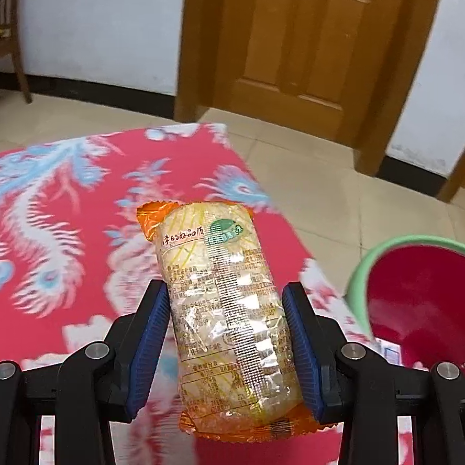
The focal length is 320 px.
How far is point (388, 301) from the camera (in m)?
0.407
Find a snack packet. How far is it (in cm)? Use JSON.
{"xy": [237, 377], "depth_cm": 9.3}
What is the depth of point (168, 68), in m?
1.383
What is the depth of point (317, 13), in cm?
121.0
